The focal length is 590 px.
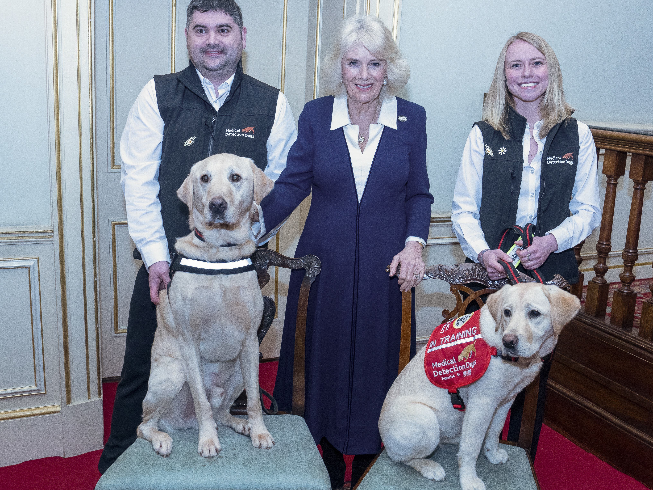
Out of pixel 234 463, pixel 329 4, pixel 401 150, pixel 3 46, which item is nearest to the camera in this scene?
pixel 234 463

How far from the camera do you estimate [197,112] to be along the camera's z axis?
1931mm

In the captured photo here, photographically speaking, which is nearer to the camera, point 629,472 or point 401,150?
point 401,150

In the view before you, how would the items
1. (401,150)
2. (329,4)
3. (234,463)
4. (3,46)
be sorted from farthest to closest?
(329,4) → (3,46) → (401,150) → (234,463)

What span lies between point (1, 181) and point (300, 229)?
159 cm

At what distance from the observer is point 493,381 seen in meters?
1.49

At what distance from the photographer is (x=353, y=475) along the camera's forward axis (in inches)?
83.9

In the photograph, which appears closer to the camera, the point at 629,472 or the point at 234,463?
the point at 234,463

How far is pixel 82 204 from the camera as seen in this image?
2.47 meters

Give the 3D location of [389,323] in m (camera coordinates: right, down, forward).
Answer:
(0.21, 0.26, 1.95)

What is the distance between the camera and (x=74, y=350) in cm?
259

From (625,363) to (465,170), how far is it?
1.27 meters

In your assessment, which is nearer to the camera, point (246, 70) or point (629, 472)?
point (629, 472)

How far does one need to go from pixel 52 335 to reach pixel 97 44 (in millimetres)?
1382

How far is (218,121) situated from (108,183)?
135cm

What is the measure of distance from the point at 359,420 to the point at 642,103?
3178 millimetres

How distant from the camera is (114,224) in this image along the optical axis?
10.1 feet

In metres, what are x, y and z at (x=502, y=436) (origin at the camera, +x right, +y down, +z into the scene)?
(0.70, 0.76, 2.37)

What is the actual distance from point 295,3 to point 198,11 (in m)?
1.46

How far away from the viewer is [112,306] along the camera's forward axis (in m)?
3.17

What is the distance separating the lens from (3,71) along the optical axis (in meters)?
2.28

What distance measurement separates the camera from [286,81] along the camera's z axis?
10.8ft

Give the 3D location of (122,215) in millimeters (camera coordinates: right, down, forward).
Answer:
(-1063, -154, 3084)
